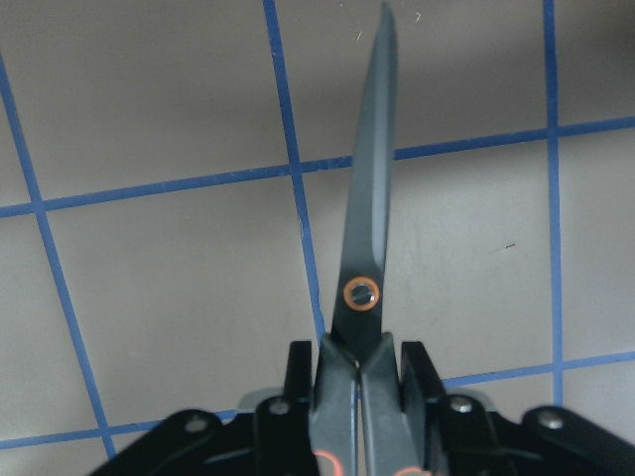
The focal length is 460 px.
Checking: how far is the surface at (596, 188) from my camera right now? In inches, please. Measured from the camera, the surface at (596, 188) is 17.2 in away.
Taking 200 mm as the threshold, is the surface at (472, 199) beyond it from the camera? yes
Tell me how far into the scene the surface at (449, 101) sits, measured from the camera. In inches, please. In camera coordinates, the surface at (449, 101) has a depth of 16.4 in.
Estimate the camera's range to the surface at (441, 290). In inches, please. Seen from the camera, the surface at (441, 290) lies at a depth of 17.8 in.
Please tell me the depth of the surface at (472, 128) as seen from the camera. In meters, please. The depth of the surface at (472, 128) is 0.421 m.
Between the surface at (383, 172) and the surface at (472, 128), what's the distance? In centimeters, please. Between the surface at (383, 172) and the surface at (472, 128), the distance is 31.3 cm.
